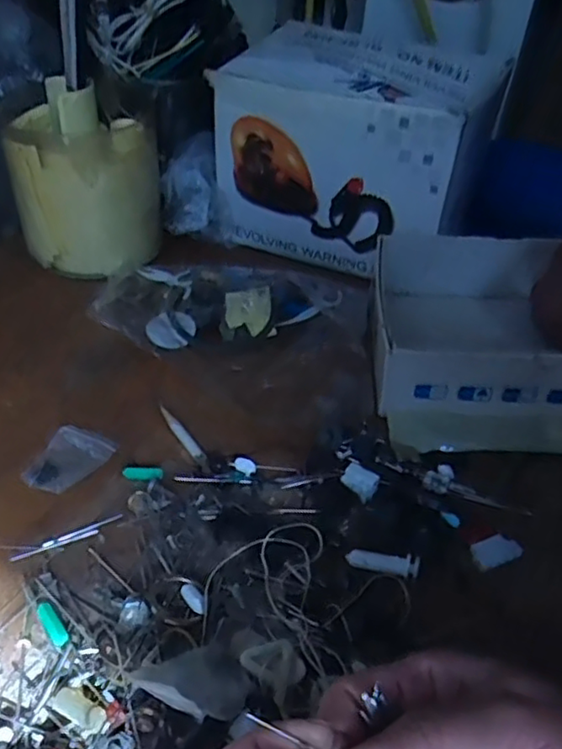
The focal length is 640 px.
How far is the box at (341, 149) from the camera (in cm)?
55.3
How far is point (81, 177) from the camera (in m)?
0.49
